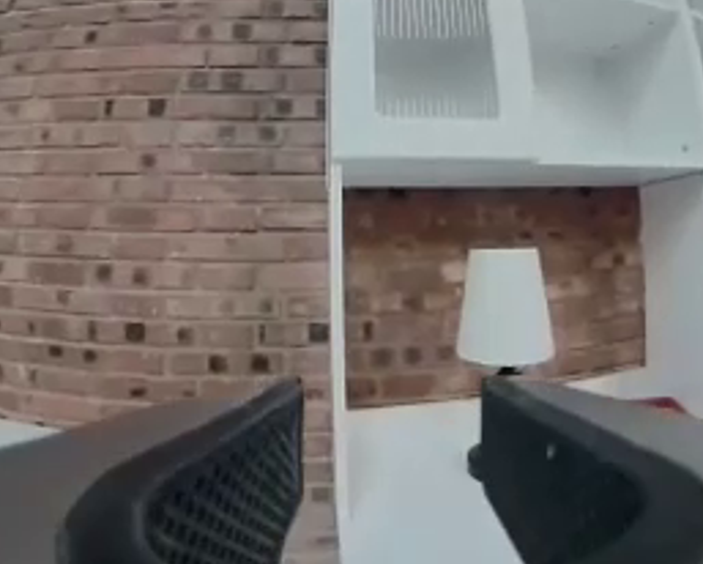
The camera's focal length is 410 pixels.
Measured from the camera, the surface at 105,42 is 0.78 metres away.
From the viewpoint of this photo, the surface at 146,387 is 0.86 metres away.
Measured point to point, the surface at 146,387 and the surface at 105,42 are 0.77 metres apart.
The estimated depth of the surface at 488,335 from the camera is 0.62 metres.
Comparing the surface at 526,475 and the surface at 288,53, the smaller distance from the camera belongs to the surface at 526,475.
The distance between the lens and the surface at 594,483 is 0.06 metres.
